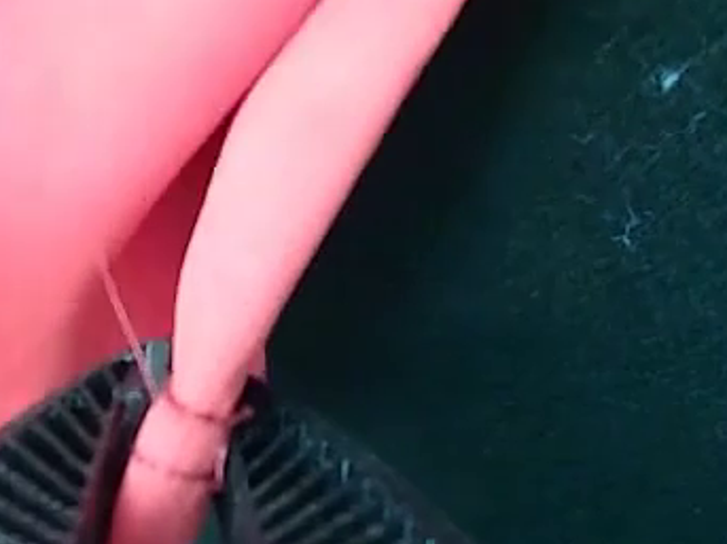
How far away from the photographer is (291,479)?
107 millimetres

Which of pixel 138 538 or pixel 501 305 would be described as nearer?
pixel 138 538

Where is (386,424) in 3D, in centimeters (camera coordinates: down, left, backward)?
(3.0, -0.4, -19.4)

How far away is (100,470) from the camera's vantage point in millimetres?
105

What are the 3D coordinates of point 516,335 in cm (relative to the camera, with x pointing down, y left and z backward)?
(1.2, -2.9, -18.8)

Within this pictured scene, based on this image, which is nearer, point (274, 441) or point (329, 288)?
point (274, 441)

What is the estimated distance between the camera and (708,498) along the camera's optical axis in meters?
0.21

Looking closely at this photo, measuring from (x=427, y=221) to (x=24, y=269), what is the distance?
72mm

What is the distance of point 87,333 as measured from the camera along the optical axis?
14.4 centimetres

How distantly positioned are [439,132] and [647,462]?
84 mm

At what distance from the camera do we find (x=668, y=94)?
0.553 feet

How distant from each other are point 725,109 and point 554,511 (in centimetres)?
8.8

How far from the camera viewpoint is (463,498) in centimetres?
20.4

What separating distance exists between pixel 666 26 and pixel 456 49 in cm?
3.4

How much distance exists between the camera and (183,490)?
11.3 centimetres

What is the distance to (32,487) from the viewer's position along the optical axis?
0.323ft
